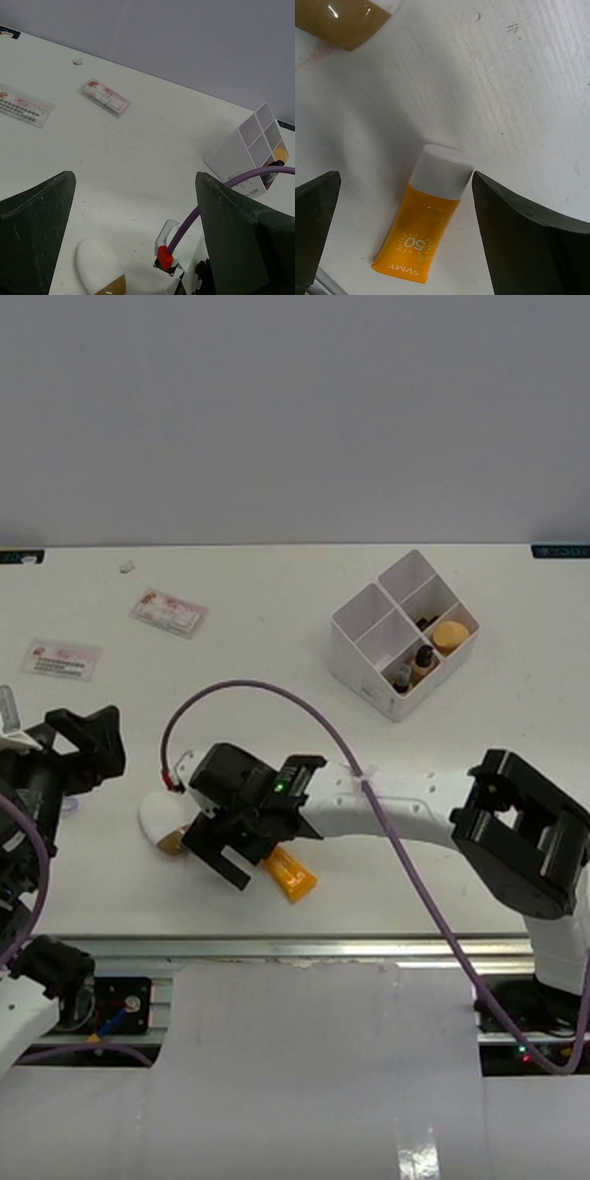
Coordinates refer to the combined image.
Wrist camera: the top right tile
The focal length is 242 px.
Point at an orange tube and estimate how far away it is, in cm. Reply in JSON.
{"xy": [425, 227], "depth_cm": 15.6}
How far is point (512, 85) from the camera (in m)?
0.138
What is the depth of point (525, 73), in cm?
13.5
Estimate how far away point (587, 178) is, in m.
0.163
